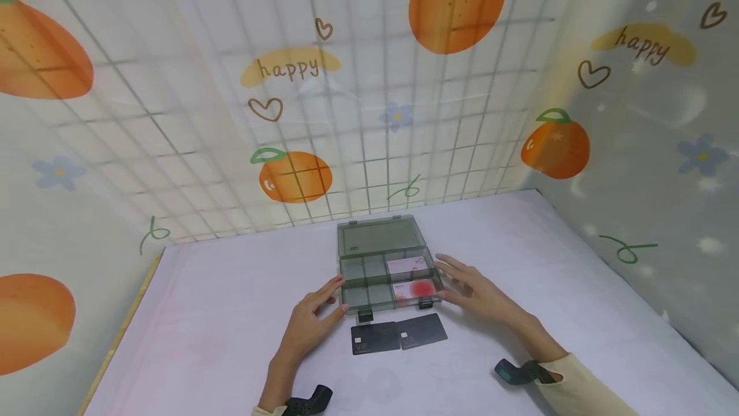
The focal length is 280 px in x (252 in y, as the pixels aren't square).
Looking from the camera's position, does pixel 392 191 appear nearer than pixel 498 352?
No

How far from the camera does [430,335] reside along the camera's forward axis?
504 millimetres

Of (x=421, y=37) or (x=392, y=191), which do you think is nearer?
(x=421, y=37)

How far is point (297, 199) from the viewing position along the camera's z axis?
2.203ft

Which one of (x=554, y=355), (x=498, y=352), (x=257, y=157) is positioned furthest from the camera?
(x=257, y=157)

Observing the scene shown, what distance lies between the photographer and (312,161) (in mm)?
589

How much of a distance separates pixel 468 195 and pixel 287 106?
20.74 inches

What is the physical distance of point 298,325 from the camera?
1.525ft

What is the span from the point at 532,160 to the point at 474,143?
0.19 m

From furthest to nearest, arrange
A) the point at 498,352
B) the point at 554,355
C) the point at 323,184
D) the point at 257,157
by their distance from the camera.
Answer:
the point at 323,184 → the point at 257,157 → the point at 498,352 → the point at 554,355

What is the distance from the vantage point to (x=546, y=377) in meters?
0.41

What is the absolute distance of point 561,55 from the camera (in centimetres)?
51.9

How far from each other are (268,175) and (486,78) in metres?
0.48

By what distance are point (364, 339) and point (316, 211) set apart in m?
0.35

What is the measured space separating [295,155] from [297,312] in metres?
0.34

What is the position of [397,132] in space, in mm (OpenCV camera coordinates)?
(54, -172, 573)

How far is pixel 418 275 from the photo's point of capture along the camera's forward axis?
59.2cm

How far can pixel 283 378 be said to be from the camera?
42.3 centimetres

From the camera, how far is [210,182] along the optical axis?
0.59 meters

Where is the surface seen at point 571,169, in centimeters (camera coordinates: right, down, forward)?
(46.1, -9.6, 63.7)

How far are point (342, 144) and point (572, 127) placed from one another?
0.51m

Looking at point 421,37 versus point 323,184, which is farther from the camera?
point 323,184

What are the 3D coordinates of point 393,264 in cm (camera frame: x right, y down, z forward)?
(4.9, 14.2, 61.8)
